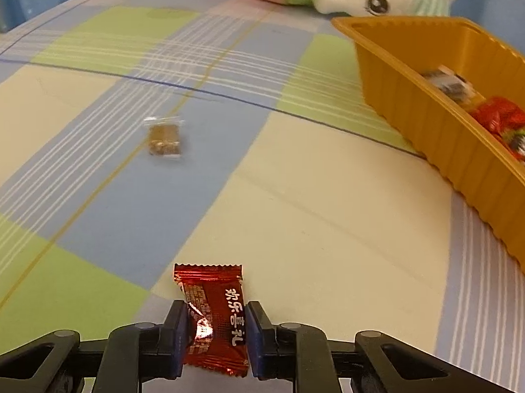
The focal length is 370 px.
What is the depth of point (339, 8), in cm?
38.6
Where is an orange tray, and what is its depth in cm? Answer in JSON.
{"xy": [397, 48], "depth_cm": 27.0}
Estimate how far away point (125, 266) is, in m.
0.19
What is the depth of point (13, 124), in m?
0.29
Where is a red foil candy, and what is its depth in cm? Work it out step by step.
Pixel: (212, 289)
Edge pixels: (206, 265), (214, 370)
Apparent size = sqrt((214 - 206)^2 + (370 - 265)^2) = 105 px
True size ≈ 4.5 cm
Distance = focal length * true size / apparent size = 370 * 4.5 / 105 = 15.9 cm
